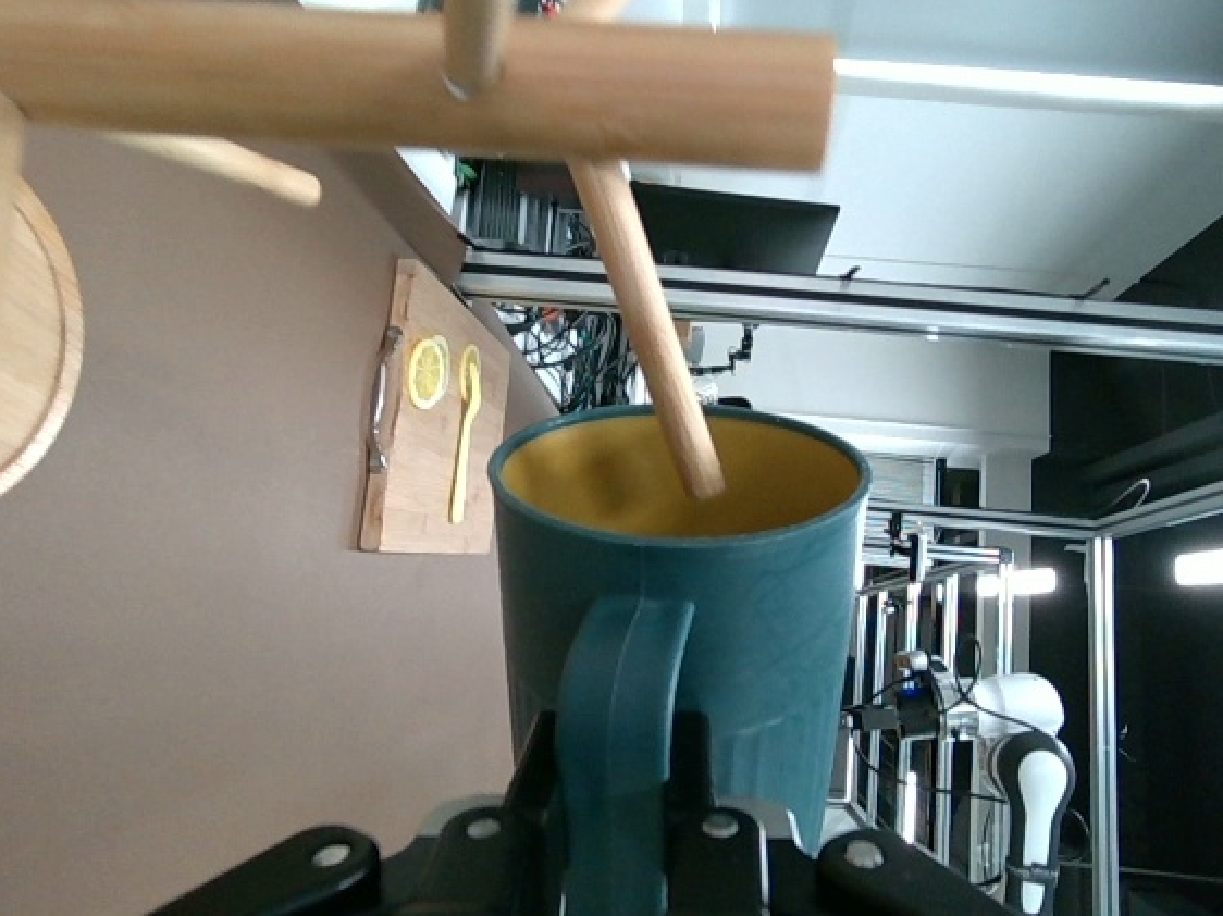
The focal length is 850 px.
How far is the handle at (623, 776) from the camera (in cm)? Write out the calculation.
True span ≈ 1.6 cm
Edges: (561, 770), (665, 780)
Apparent span = √((665 − 561)² + (780 − 770)²) = 104 px
Distance = focal length × true span ÷ apparent span = 850 × 1.6 ÷ 104 = 13.1 cm
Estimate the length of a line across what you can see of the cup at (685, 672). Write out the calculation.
True span ≈ 6.7 cm
Edges: (510, 688), (844, 659)
Apparent span = √((844 − 510)² + (688 − 659)²) = 335 px
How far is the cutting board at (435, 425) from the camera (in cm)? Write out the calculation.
True span ≈ 23.6 cm
Edges: (422, 551), (450, 292)
Apparent span = √((450 − 422)² + (551 − 292)²) = 261 px
Distance = focal length × true span ÷ apparent span = 850 × 23.6 ÷ 261 = 76.9 cm
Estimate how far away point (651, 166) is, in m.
0.154
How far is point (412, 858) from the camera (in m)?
0.116
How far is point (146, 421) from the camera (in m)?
0.402
